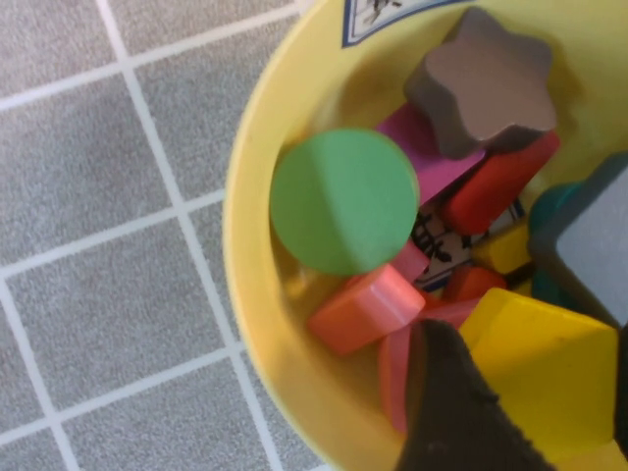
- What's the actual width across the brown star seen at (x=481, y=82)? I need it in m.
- Roughly 0.032 meters.
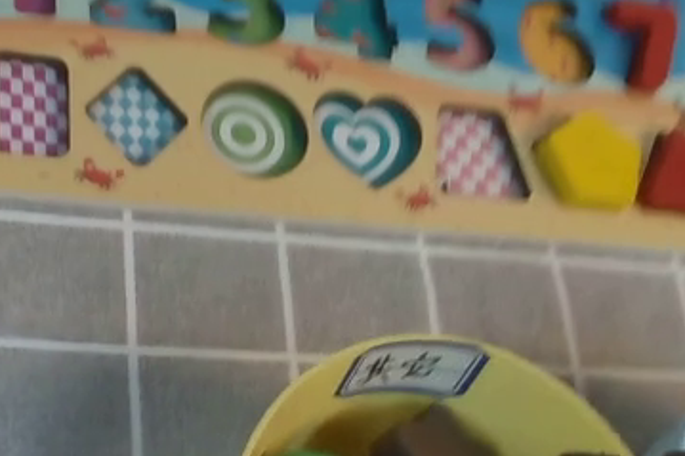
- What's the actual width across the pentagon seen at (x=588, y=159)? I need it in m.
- Roughly 0.035 meters.
